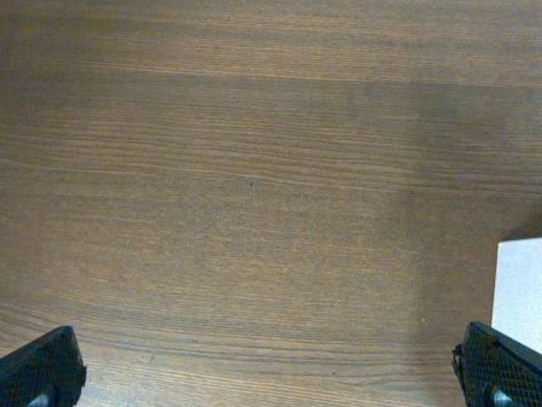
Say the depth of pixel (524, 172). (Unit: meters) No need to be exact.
0.34 meters
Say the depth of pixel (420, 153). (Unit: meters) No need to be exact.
0.36 meters
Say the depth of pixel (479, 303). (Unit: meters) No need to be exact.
0.33 meters
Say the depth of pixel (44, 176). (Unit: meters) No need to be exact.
0.40 meters
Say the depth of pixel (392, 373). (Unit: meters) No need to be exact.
0.33 meters
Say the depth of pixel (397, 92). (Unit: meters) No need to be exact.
0.37 meters
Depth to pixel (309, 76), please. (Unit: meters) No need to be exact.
0.38 meters
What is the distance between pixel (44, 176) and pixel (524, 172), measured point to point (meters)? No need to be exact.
0.46 meters
